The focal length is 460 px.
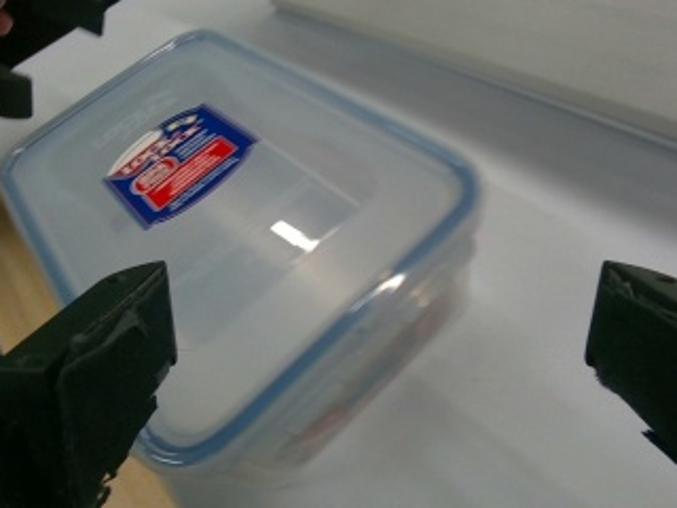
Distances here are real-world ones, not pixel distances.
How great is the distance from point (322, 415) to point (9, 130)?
38.2cm

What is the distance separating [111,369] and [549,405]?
145 millimetres

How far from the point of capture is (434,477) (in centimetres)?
15.6

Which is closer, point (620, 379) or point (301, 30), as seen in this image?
point (620, 379)

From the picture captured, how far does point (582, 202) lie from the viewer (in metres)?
0.201

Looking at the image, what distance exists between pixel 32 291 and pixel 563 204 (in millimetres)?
300

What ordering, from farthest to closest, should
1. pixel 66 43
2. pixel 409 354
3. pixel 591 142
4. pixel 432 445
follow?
pixel 66 43 > pixel 591 142 > pixel 409 354 > pixel 432 445

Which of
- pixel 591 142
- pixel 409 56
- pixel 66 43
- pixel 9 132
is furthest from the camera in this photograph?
pixel 66 43

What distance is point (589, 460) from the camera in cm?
14.7

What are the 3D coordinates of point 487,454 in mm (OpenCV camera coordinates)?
(51, 68, 156)

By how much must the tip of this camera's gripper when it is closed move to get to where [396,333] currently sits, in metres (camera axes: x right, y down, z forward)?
(0.015, 0.026, 0.076)

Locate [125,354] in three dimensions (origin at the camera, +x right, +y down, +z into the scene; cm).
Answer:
(-3.3, 1.6, 7.2)

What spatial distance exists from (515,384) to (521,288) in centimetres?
4.0

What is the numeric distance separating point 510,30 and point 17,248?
13.21 inches

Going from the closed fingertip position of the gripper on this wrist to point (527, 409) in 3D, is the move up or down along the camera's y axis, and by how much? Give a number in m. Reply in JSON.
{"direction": "down", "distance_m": 0.048}

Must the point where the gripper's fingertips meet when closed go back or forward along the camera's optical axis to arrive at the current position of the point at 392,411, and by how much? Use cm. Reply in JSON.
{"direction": "forward", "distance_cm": 5.9}

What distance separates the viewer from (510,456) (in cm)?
15.4

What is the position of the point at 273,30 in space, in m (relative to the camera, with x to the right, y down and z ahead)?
(-0.049, -0.172, 0.353)

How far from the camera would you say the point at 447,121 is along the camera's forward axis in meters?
0.249

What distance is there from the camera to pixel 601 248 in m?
0.186

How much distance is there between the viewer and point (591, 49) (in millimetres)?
231

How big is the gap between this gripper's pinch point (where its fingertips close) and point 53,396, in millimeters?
72

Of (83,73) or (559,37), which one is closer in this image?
(559,37)

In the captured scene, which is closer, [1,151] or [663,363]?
[663,363]

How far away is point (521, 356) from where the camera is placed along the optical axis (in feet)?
0.560

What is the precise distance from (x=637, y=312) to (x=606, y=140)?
6.67 inches

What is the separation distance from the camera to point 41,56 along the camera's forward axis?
44.1 cm
